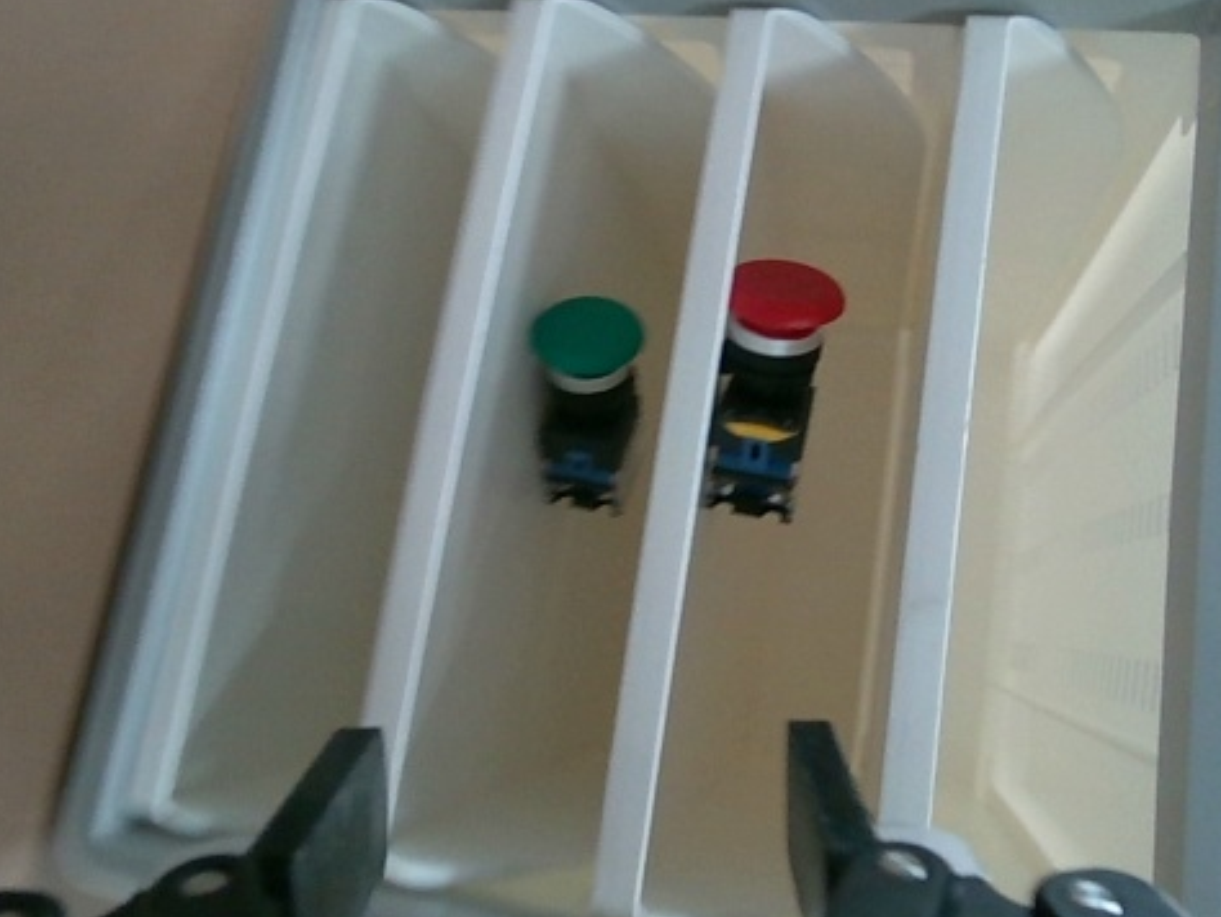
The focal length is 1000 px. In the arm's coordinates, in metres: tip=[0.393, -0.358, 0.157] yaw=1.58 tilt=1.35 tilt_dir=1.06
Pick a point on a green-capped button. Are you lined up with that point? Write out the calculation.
Green-capped button: pixel (588, 336)
Going straight down, the gripper lands: left of the picture
Gap right in the picture ≈ 0.179 m
Gap up in the picture ≈ -0.030 m
Picture right, in the arm's axes = (cos(yaw), sin(yaw)) = (cos(1.58), sin(1.58)) = (-0.009, 1.000)
Picture up, in the arm's axes = (-sin(yaw), cos(yaw)) = (-1.000, -0.009)
Move = gap right * picture right + gap up * picture up = 0.179 * (-0.009, 1.000) + (-0.030) * (-1.000, -0.009) = (0.028, 0.179) m
Target = tip + move = (0.393, -0.358) + (0.028, 0.179) = (0.421, -0.179) m
Distance to move = sqrt(0.028^2 + 0.179^2) = 0.181 m
Lined up (within 0.02 m)? 0.181 >= 0.02, so no
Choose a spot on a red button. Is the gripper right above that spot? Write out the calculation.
Red button: pixel (779, 297)
Going straight down, the gripper lands: left of the picture
Gap right in the picture ≈ 0.167 m
Gap up in the picture ≈ -0.001 m
Picture right, in the arm's axes = (cos(yaw), sin(yaw)) = (cos(1.58), sin(1.58)) = (-0.009, 1.000)
Picture up, in the arm's axes = (-sin(yaw), cos(yaw)) = (-1.000, -0.009)
Move = gap right * picture right + gap up * picture up = 0.167 * (-0.009, 1.000) + (-0.001) * (-1.000, -0.009) = (-0.001, 0.167) m
Target = tip + move = (0.393, -0.358) + (-0.001, 0.167) = (0.392, -0.191) m
Distance to move = sqrt((-0.001)^2 + 0.167^2) = 0.167 m
Lined up (within 0.02 m)? 0.167 >= 0.02, so no
